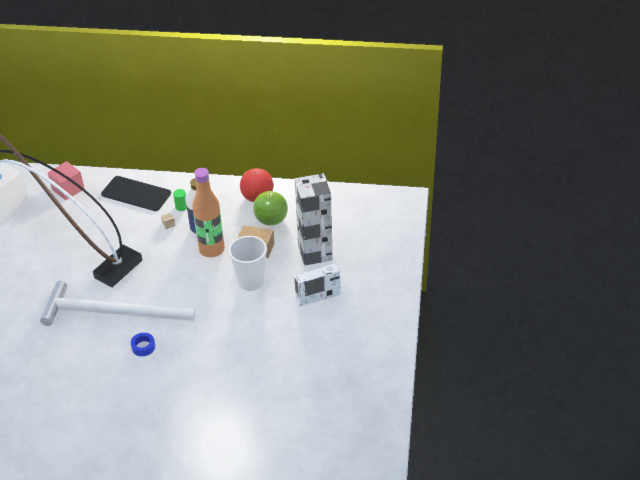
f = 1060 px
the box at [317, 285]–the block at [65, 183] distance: 70 cm
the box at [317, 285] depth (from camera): 227 cm
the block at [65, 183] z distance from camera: 254 cm
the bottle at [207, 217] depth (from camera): 233 cm
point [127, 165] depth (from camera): 306 cm
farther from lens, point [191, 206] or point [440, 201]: point [440, 201]
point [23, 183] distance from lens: 251 cm
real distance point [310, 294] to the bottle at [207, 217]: 29 cm
